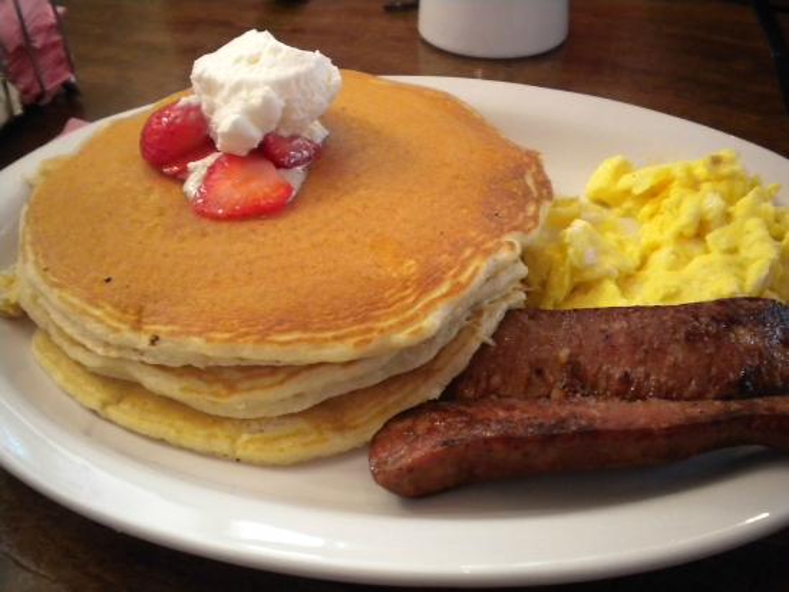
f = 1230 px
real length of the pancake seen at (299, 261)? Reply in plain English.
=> 0.151 metres end to end.
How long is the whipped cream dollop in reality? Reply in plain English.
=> close to 0.043 metres
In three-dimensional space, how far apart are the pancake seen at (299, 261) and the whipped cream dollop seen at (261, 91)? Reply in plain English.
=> Looks like 0.054 metres.
